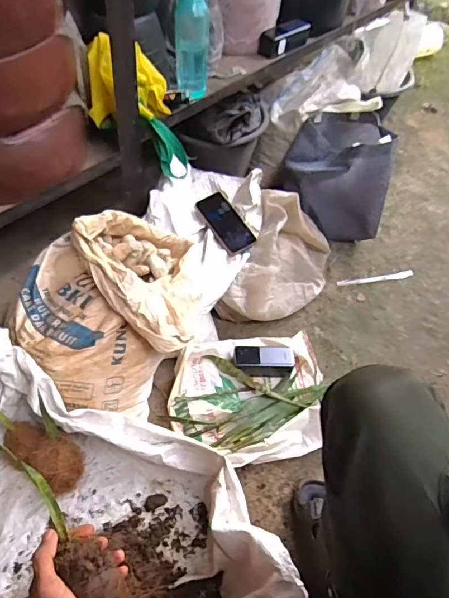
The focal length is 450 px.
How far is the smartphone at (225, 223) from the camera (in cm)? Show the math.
Opposite edges: (205, 197), (246, 251)
Physical span across the line of sight ≈ 16.0 cm
Span in pixels = √((246 − 205)² + (251 − 197)²) = 68 px
Distance = focal length × physical span ÷ span in pixels = 450 × 16.0 ÷ 68 = 105.9 cm
